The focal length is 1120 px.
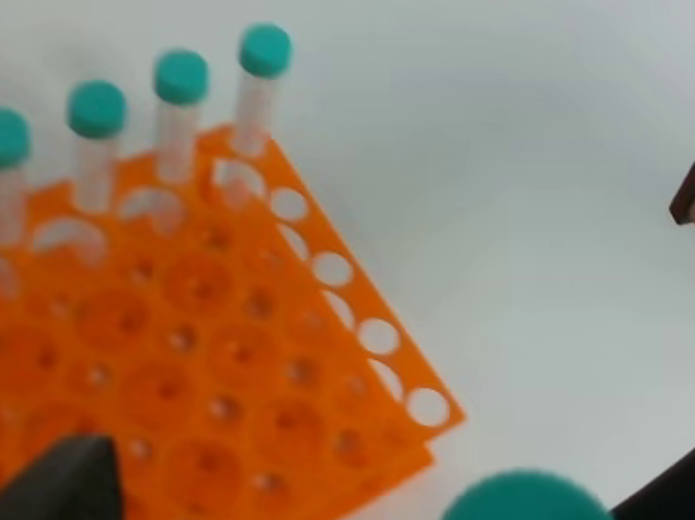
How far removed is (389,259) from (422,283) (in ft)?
0.063

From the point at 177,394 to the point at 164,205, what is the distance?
0.084 m

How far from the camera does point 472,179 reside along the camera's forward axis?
0.563 meters

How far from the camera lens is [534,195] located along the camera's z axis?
565 millimetres

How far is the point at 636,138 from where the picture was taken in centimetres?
60.1

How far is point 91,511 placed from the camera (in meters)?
0.113

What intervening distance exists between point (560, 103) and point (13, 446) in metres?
0.342

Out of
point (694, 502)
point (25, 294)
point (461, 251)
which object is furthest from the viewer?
point (461, 251)

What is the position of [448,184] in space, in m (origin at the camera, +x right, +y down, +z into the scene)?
(0.050, -0.037, 0.557)

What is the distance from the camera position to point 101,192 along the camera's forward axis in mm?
442

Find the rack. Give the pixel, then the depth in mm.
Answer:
(170, 416), 422 mm

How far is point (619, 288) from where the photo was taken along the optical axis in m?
0.544

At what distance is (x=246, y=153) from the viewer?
19.00 inches

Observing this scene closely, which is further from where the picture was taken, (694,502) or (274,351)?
(274,351)

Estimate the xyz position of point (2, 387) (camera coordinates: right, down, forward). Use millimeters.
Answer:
(-123, 45, 412)

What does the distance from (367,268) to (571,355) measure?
0.102 meters

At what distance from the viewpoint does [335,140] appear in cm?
55.9

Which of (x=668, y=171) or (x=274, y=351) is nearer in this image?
(x=274, y=351)
